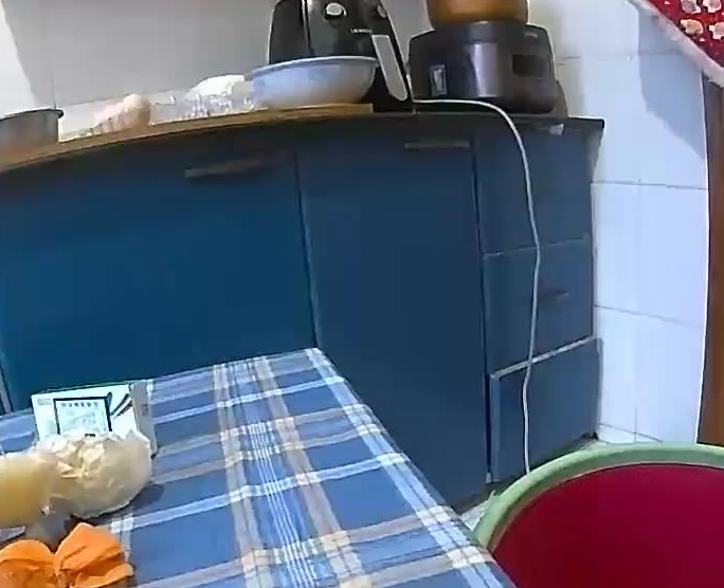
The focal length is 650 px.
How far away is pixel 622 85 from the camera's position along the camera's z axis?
1.307 m

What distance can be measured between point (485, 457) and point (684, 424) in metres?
0.494

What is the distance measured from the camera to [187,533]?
297mm

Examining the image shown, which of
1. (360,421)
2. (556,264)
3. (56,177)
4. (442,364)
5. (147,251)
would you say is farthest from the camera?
(556,264)

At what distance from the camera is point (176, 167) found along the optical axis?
0.827 metres

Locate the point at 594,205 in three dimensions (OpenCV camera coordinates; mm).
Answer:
(524, -221, 1424)

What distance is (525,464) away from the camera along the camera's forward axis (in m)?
1.342

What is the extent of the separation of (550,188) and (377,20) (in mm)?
490

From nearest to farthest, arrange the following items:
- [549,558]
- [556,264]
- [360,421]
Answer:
[549,558] → [360,421] → [556,264]

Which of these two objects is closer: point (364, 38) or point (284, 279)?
point (284, 279)

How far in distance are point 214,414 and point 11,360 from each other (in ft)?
1.326

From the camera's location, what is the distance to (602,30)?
4.291 ft

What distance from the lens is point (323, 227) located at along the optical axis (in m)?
0.980

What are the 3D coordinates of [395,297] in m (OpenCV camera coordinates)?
(0.055, 0.006, 1.082)

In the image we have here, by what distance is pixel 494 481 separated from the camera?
1295mm

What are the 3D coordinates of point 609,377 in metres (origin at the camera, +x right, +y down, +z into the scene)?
(0.594, 0.181, 1.479)

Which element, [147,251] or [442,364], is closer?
[147,251]

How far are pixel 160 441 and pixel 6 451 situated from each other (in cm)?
14.5

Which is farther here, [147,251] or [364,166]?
[364,166]

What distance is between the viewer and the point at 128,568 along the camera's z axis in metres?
0.262

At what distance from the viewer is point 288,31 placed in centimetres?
121.9

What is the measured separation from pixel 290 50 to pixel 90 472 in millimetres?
1076

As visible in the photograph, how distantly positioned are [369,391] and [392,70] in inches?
22.89
